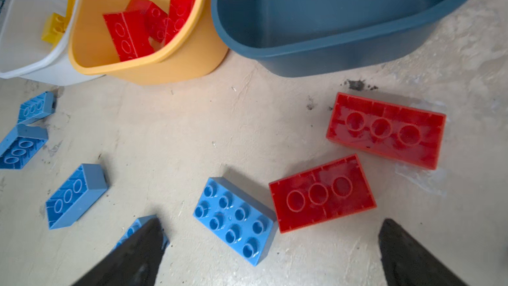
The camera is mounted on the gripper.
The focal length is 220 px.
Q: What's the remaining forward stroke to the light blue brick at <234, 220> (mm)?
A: Approx. 53 millimetres.
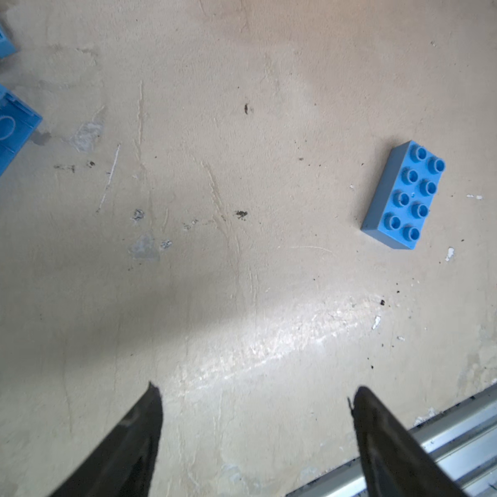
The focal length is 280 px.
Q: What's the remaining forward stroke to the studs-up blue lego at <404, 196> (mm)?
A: Approx. 116 millimetres.
